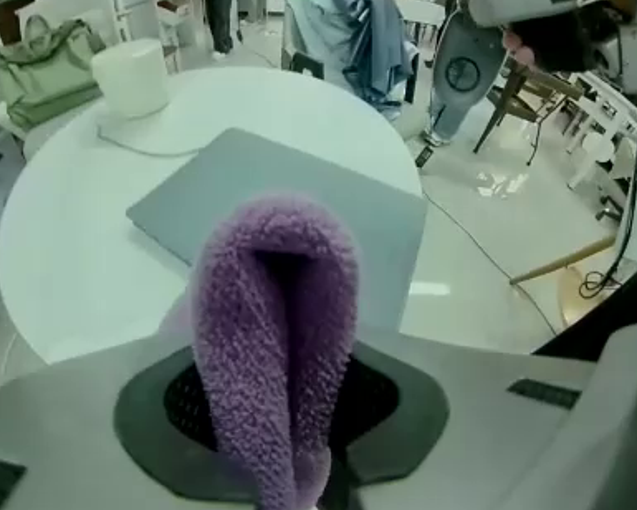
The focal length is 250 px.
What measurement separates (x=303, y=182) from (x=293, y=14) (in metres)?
0.78

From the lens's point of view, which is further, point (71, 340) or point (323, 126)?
point (323, 126)

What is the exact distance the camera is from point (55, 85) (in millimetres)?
462

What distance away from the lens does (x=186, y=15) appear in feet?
4.62

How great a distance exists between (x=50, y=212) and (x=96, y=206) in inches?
2.37

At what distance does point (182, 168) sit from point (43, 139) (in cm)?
90.0

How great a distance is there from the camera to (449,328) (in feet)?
2.97

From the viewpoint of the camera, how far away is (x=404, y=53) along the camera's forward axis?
690 millimetres

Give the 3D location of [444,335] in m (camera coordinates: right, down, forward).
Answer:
(0.448, 0.296, 0.891)

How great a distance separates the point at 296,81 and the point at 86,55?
1.00 m

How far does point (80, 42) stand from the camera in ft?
1.53

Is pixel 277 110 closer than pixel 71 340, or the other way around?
pixel 71 340

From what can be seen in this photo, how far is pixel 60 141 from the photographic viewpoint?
0.21 metres

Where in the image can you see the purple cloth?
(273, 308)

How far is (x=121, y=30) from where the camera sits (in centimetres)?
86.3

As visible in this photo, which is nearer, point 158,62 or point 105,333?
point 105,333

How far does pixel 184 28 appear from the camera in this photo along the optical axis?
1886mm

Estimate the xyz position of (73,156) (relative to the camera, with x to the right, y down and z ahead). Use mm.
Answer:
(-301, -106, 201)
